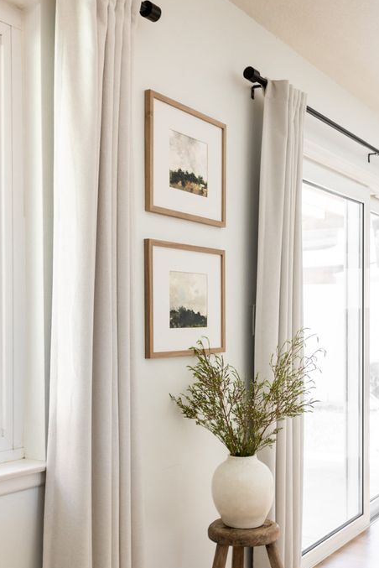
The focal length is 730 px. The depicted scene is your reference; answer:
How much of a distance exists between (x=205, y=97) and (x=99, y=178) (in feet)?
3.11

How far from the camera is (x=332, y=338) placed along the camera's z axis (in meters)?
4.19

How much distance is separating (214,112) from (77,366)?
1.40 meters

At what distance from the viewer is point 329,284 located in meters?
4.15

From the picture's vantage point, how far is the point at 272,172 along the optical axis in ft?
10.5

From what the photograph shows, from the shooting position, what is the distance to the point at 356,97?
4354 mm

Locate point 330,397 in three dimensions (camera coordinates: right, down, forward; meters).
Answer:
(0.81, 0.65, 4.18)

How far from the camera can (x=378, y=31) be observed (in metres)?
3.40

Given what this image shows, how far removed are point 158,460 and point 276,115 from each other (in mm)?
1584

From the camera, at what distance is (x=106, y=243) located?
2147mm

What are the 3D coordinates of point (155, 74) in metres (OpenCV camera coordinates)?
(-0.12, -0.74, 2.65)

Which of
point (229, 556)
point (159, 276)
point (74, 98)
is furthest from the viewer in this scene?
point (229, 556)

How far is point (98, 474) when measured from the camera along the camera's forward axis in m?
2.10

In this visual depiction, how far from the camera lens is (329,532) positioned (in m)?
4.08

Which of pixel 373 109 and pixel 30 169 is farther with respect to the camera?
pixel 373 109

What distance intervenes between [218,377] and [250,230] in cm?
85

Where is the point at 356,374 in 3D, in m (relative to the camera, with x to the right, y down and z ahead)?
(1.04, 0.56, 4.52)

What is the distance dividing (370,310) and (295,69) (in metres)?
1.76

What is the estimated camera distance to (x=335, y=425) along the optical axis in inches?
167

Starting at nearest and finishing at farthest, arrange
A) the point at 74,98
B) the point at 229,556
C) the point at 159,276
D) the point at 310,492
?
the point at 74,98
the point at 159,276
the point at 229,556
the point at 310,492

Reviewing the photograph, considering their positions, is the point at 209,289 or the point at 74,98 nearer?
the point at 74,98

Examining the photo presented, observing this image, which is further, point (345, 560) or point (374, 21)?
point (345, 560)

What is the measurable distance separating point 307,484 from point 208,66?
7.21 ft
